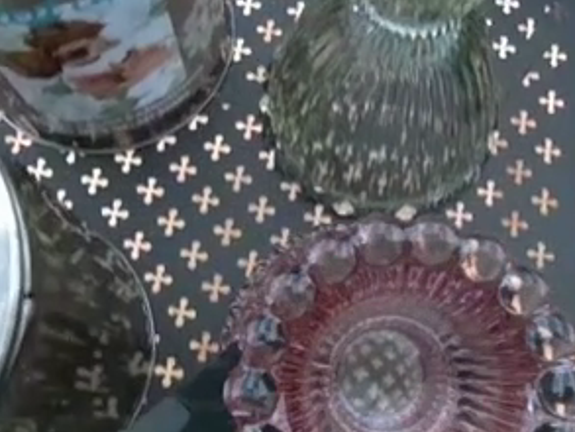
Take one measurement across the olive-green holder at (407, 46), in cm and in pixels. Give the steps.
Actual size ≈ 4.6 cm
Opposite edges: (309, 7), (486, 57)
Size in pixels = √((486 − 309)² + (57 − 7)²) = 184 px
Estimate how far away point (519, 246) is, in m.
0.178
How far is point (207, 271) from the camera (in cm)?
17.1
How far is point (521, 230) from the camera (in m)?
0.179
